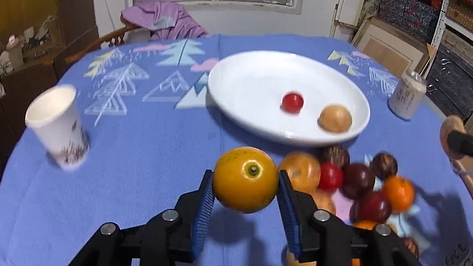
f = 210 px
<question>Were this image turned on its side clockwise, would the red cherry tomato at (292, 102) be shown below or above the paper cup at (67, 151)?</question>
<answer>below</answer>
<question>Under the rule 'ignore the paper cup at (67, 151) unless it is the farther of it and the red cherry tomato at (292, 102) from the lens', is the paper cup at (67, 151) ignored?</question>
<answer>yes</answer>
<question>If you swept your gaze across the photo from one side edge to the other, which edge, right or left, should you start from to reach the paper cup at (67, 151) as early as possible?</question>
<answer>left</answer>
